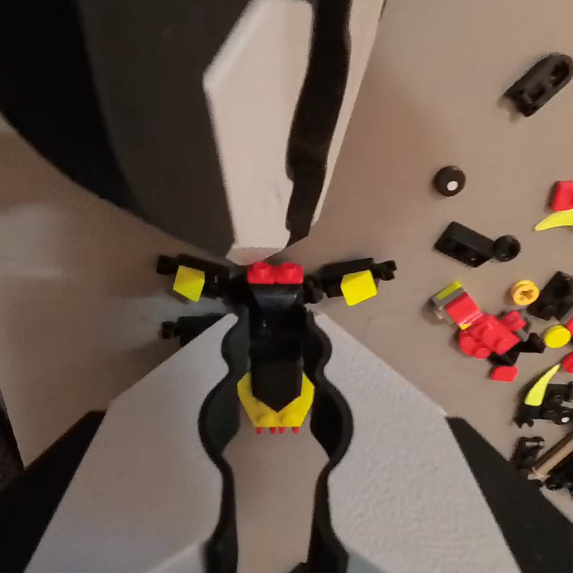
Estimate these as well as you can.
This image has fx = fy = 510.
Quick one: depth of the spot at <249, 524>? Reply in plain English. I'd say 0.234 meters.
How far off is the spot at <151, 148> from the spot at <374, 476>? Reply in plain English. Straight line: 0.057 meters.
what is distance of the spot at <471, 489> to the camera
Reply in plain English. About 0.076 meters.
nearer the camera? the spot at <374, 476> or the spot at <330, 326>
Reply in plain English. The spot at <374, 476> is nearer the lens.
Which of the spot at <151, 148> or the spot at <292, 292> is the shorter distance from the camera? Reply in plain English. That's the spot at <151, 148>.
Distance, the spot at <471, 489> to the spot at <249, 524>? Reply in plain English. Looks like 0.186 meters.
